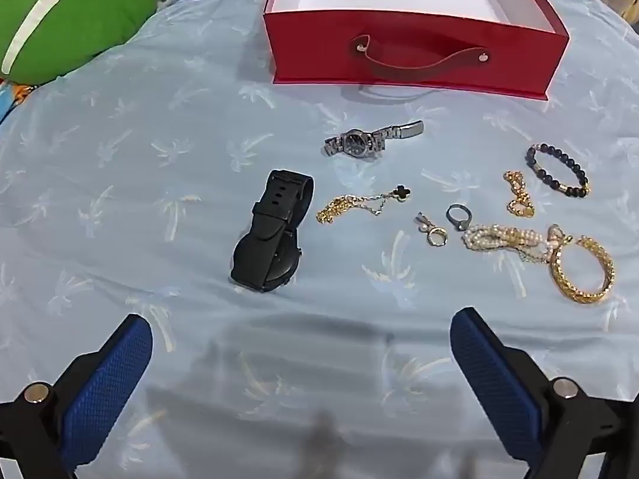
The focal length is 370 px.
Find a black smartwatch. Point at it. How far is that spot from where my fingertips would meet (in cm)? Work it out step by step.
Where the fingertips would meet: pixel (297, 301), depth: about 13.1 cm
Black smartwatch: pixel (267, 256), depth: about 23.7 cm
Forward = object depth - fingertip depth = 23.7 - 13.1 = 10.6 cm
Right of the fingertips: about -2.0 cm
Down from the fingertips: about -0.2 cm
Total distance = sqrt(forward^2 + right^2 + down^2) = sqrt(10.6^2 + (-2.0)^2 + (-0.2)^2) = 10.8 cm
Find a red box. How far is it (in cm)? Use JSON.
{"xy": [467, 34], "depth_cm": 30.4}
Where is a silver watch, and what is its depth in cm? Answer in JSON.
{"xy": [358, 143], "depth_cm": 30.6}
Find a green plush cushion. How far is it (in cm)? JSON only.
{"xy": [98, 10], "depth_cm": 51.2}
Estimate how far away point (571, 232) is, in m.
0.239
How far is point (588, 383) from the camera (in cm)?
16.5
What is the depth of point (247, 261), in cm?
24.1
